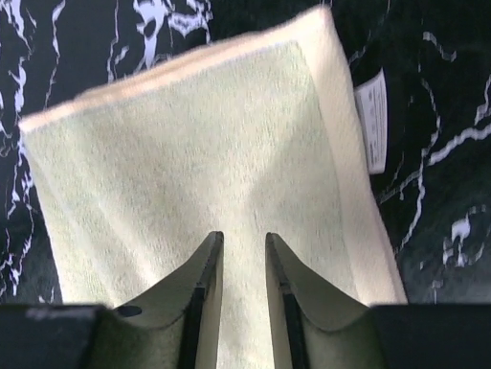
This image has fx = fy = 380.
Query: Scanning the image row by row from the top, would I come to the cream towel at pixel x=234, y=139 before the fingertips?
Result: yes
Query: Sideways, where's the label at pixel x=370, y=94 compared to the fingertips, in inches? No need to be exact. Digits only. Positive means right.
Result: 2
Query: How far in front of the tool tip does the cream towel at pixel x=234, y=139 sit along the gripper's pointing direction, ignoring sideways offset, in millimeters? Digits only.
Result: 43
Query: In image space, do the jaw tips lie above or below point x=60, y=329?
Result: above
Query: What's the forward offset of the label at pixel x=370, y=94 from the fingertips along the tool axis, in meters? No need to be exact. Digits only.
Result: 0.03
